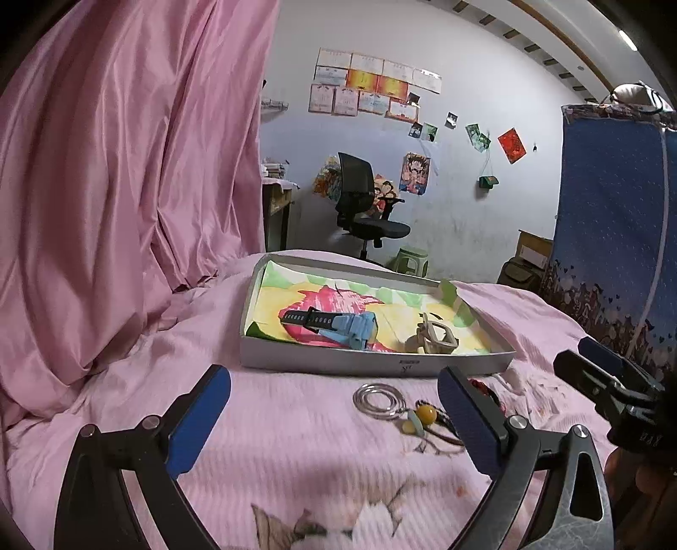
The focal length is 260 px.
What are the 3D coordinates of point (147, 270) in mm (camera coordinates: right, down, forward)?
(-356, -46, 400)

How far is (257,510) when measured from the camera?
9.6 cm

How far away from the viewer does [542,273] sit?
1.25 m

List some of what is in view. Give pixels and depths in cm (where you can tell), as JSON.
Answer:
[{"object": "shallow grey box", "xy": [372, 366], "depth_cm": 24.0}, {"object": "pink curtain", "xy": [127, 169]}, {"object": "yellow bead", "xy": [425, 413], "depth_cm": 18.0}, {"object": "blue watch", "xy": [339, 326], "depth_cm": 25.3}, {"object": "blue patterned panel", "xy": [614, 233]}]

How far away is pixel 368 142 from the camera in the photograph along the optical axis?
189.6 centimetres

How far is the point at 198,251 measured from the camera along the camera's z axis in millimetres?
677

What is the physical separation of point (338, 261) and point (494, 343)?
15.91 inches

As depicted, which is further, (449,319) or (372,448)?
(449,319)

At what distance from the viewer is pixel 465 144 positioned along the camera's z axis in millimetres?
1901

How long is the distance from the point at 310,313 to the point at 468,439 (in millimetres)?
218

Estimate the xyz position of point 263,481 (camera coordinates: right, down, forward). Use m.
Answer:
(-0.039, 0.103, 0.112)

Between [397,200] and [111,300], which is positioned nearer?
[111,300]

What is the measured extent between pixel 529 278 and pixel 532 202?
1574 millimetres

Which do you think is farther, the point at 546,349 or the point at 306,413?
the point at 546,349

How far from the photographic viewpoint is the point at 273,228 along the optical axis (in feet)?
6.87

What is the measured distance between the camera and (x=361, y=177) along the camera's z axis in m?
1.83

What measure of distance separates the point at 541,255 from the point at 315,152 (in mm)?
1862

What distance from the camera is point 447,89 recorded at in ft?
5.50
